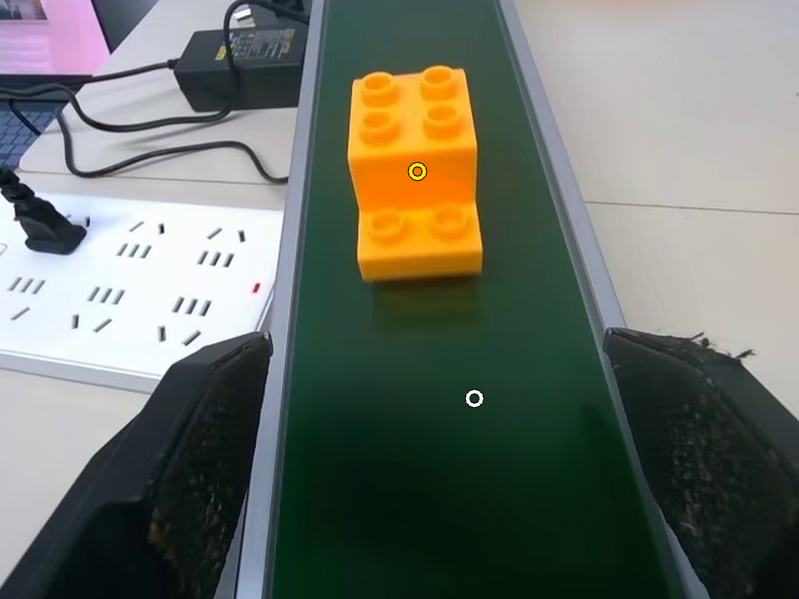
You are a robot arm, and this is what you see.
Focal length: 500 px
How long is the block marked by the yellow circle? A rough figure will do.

6 centimeters

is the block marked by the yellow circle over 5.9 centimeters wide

no

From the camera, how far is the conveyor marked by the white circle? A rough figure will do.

12 centimeters

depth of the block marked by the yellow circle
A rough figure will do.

13 centimeters

